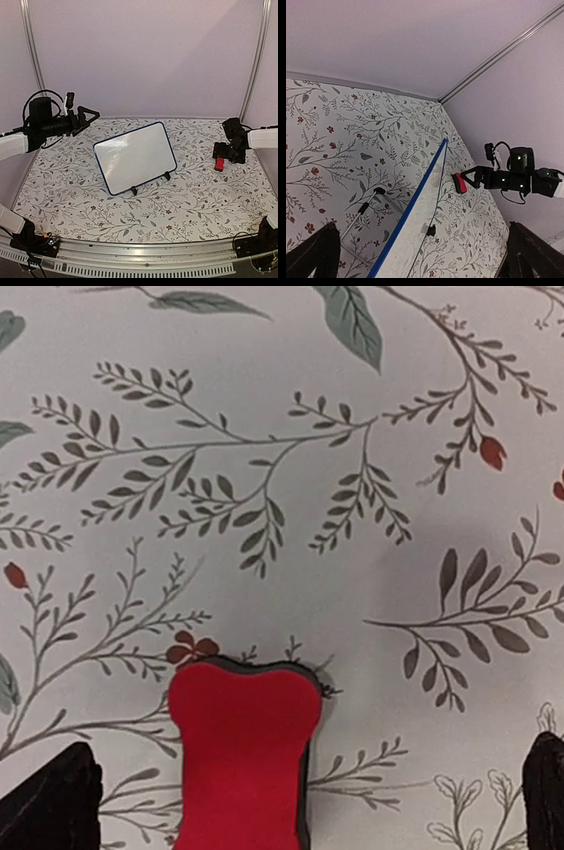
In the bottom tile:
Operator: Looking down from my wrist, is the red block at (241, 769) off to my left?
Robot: Yes
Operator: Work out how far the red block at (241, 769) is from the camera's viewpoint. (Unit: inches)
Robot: 4.4 inches
